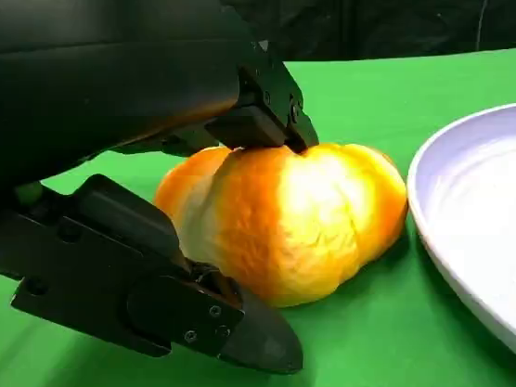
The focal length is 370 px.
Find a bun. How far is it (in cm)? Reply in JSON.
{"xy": [288, 219], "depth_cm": 11.0}
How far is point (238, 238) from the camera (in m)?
0.12
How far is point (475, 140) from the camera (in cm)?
17.5
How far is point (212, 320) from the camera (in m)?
0.09
